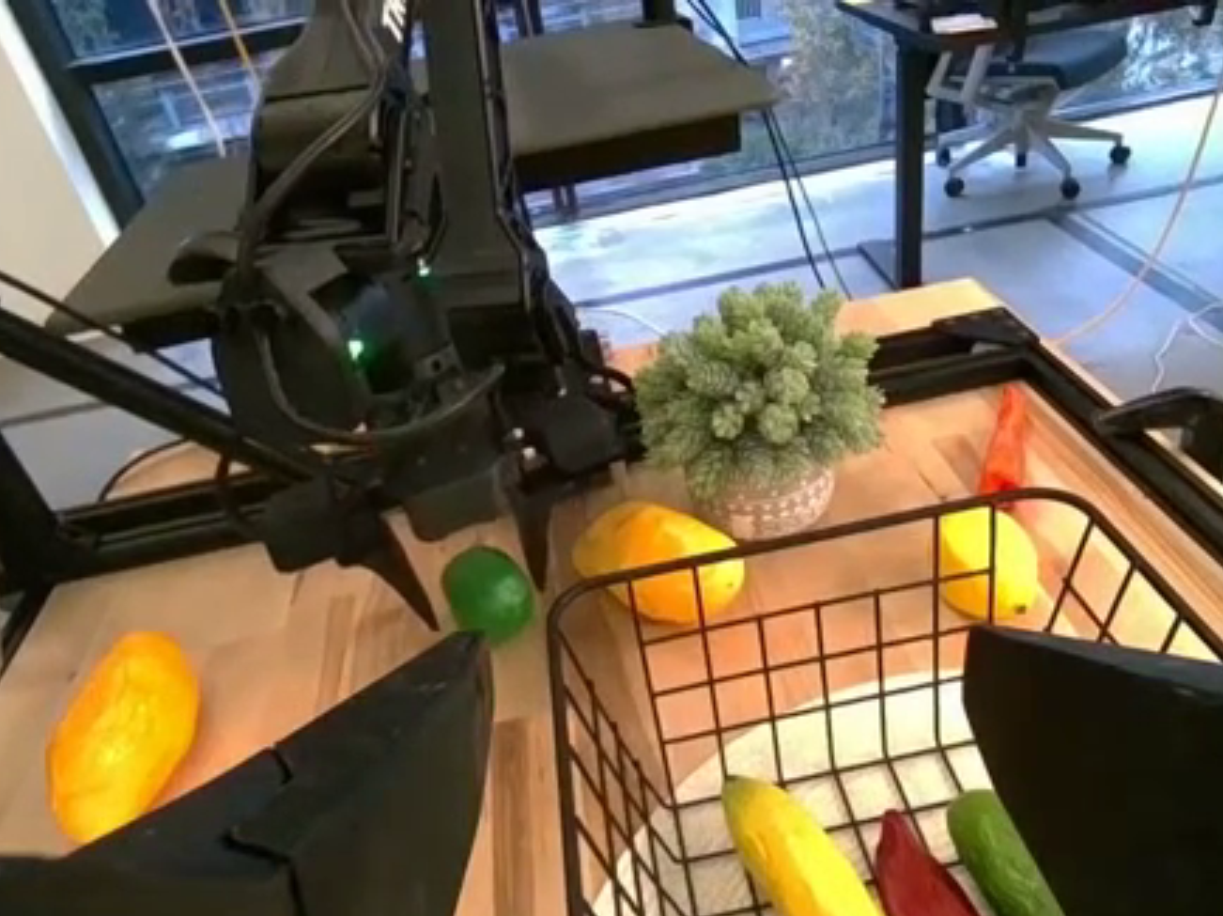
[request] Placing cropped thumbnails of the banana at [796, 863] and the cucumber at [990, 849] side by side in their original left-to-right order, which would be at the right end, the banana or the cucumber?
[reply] the cucumber
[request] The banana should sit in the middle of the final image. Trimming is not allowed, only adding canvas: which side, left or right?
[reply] right
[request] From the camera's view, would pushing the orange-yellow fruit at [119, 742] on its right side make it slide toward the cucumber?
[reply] no
